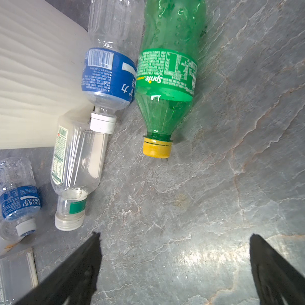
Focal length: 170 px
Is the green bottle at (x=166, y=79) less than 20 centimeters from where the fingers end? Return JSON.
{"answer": true}
